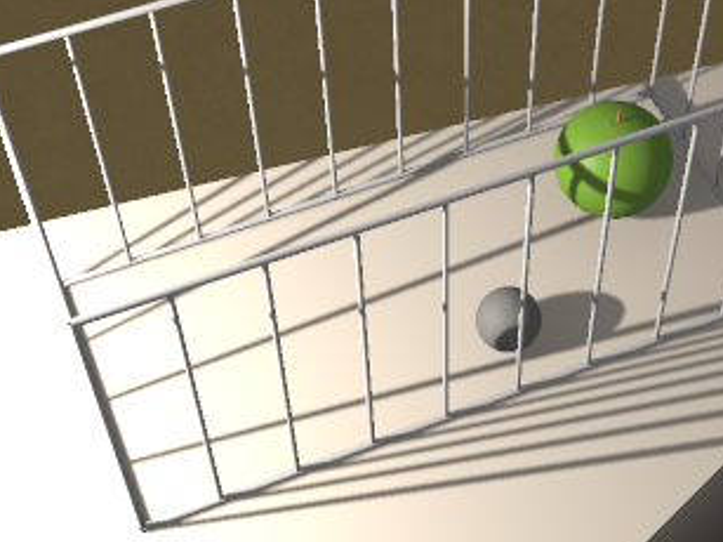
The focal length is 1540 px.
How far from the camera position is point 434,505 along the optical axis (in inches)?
34.39

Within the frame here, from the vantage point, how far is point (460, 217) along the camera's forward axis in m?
0.997

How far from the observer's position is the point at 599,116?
953 millimetres

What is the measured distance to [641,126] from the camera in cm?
94.8
